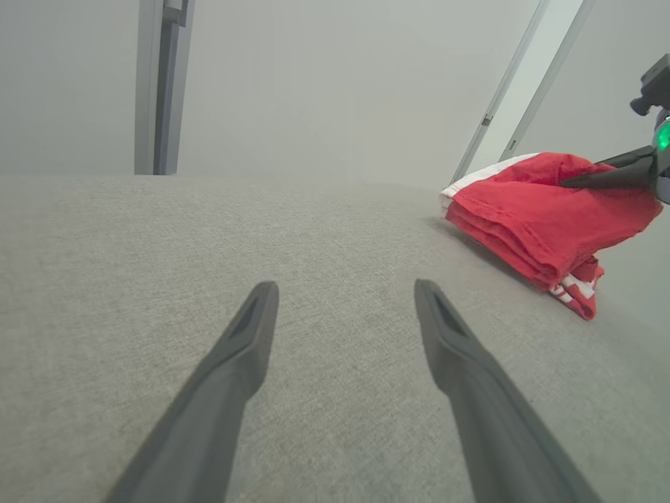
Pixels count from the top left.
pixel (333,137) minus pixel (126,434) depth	27.2 inches.
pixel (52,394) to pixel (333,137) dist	29.9 inches.
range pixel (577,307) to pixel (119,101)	24.9 inches.
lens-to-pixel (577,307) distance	12.3 inches.
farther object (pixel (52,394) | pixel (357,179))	Pixel (357,179).
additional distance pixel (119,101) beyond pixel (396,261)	9.0 inches.
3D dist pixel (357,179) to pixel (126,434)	34.1 inches.
